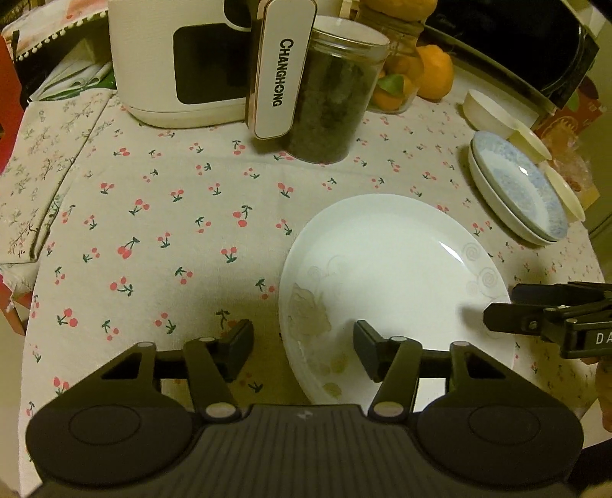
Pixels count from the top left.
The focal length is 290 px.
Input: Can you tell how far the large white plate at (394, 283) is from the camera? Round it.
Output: 0.18 m
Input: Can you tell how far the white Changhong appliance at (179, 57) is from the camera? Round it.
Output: 0.15 m
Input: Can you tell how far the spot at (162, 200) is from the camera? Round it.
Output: 0.18 m
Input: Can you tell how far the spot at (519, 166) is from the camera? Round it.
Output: 0.29 m
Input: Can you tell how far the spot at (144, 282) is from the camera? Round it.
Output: 0.15 m
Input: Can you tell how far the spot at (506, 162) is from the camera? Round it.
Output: 0.29 m
